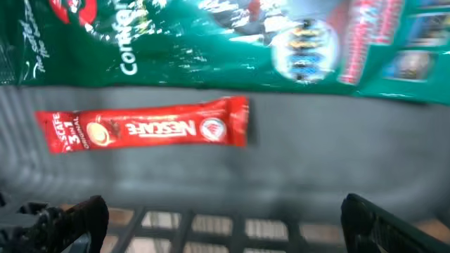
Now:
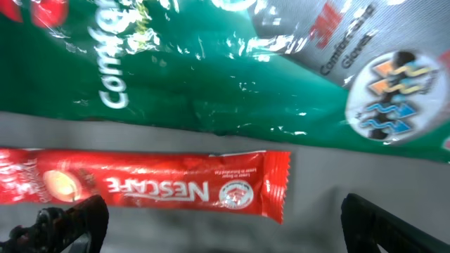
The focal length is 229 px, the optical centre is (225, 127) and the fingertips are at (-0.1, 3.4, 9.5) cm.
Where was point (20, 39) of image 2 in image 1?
[68, 34]
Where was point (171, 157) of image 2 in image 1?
[167, 106]
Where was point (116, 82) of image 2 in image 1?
[129, 56]
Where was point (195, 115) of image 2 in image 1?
[181, 75]
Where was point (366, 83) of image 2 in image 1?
[284, 43]
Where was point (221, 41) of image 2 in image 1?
[190, 24]
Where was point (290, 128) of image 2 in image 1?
[242, 78]
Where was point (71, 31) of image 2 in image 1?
[100, 26]
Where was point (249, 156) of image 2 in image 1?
[219, 100]
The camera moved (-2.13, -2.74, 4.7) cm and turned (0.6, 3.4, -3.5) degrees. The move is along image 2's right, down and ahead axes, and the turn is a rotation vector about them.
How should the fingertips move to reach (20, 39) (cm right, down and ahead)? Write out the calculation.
In image 1: (68, 34)
Lens distortion: small
With the camera's turn undone = (68, 34) rotated by (-0.6, -3.4, 3.5) degrees = (54, 23)
Parallax in x = 54 - 20 = 34 px
Pixels from centre = 54 - 225 = -171 px
Depth = (focal length * move right - pixels from centre * move ahead) / parallax = (229 * (-2.13) - (-171) * 4.7) / 34 = (-487.77 - (-803.7)) / 34 = 315.93 / 34 = 9.3 cm
Right of the camera: about -8.5 cm
Down from the camera: about -3.6 cm
From the fingertips = (right, down, depth) - fingertips = (-8.5, -3.6, 9.3) - (-0.1, 3.4, 9.5) = (-8.4, -7.0, -0.2) cm
Between the fingers? no
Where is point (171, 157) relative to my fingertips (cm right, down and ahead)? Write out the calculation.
In image 1: (167, 106)
Lens distortion: small
With the camera's turn undone = (167, 106) rotated by (-0.6, -3.4, 3.5) degrees = (154, 104)
Parallax in y = 104 - 157 = -53 px
Pixels from centre = 104 - 127 = -23 px
Depth = (focal length * move down - pixels from centre * move ahead) / parallax = (229 * (-2.74) - (-23) * 4.7) / (-53) = (-627.46 - (-108.1)) / (-53) = -519.36 / (-53) = 9.8 cm
Right of the camera = (x - centre x) * depth / focal length = (171 - 225) * 9.8 / 229 = -2.3 cm
Down from the camera = (y - centre y) * depth / focal length = (157 - 127) * 9.8 / 229 = 1.3 cm
From the fingertips = (right, down, depth) - fingertips = (-2.3, 1.3, 9.8) - (-0.1, 3.4, 9.5) = (-2.2, -2.1, 0.3) cm
Between the fingers? maybe
